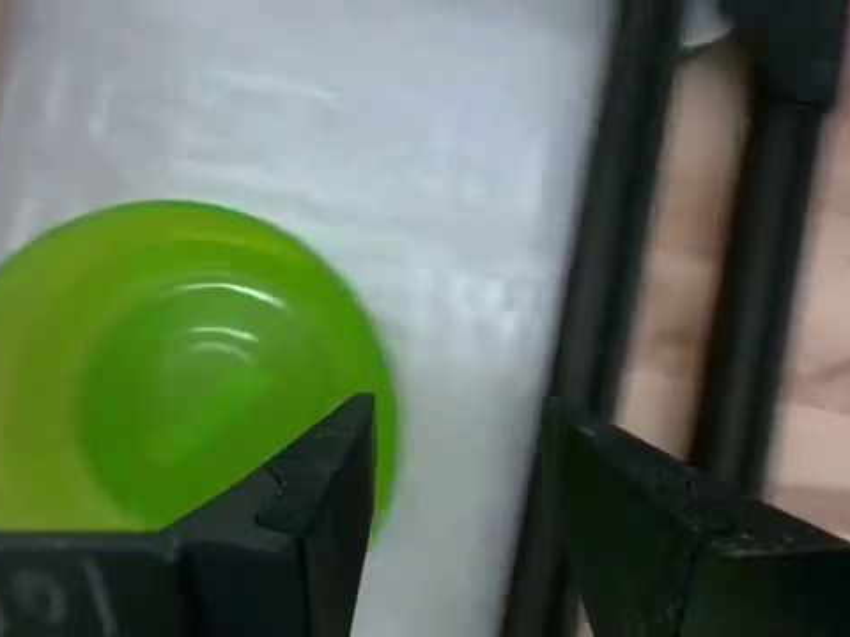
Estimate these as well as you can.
Question: how far left-right is the lime green bowl at column 153, row 370 relative to the hand
Measure in millimeters.
Answer: Left by 93mm

Question: Along the tool's pointing axis, how far past the tip is the lime green bowl at column 153, row 370? Measure in millimeters.
Answer: 74mm

